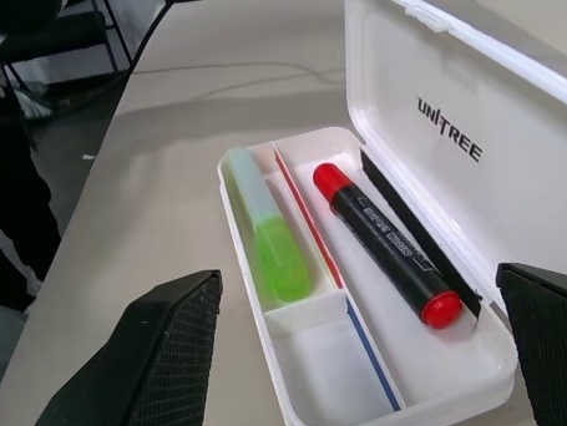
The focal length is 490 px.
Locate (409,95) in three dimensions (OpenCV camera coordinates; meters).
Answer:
(0.060, -0.056, 0.231)

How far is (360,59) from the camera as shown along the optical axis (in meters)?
0.274

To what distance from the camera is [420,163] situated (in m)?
0.237

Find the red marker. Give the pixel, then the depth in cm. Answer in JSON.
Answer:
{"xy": [384, 239], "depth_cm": 22.1}

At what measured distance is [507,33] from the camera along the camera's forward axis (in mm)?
435

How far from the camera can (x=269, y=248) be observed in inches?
8.77

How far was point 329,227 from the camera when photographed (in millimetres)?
258

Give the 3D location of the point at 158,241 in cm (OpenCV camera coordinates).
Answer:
(-6.8, 1.6, 27.9)

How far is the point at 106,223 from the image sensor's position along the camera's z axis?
0.991ft

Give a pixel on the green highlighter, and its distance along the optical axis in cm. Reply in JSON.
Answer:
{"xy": [278, 247], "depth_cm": 22.1}

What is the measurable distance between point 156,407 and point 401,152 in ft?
0.704

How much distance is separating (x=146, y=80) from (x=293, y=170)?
0.797ft

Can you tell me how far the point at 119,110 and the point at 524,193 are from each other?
14.46 inches

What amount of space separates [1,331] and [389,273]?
1.130ft

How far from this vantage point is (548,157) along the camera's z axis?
0.139 m

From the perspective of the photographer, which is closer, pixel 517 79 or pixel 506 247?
pixel 517 79

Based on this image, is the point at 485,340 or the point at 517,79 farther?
the point at 485,340

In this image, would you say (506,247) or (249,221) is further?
(249,221)

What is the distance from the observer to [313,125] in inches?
13.79
